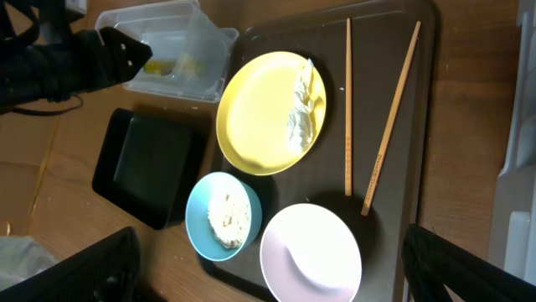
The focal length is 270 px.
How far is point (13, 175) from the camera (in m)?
0.780
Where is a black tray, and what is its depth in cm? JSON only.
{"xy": [310, 34], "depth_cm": 39.9}
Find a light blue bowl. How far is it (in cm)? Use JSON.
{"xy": [219, 184], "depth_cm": 40.7}
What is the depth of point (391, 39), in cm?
33.4
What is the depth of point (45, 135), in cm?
82.5
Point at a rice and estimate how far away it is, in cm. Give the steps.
Position in the image: (229, 210)
Endpoints: (226, 247), (231, 195)
Apparent size = sqrt((231 - 226)^2 + (247 - 195)^2) = 52 px
True size ≈ 7.7 cm
Distance from the camera = focal length * true size / apparent size = 270 * 7.7 / 52 = 40.0 cm
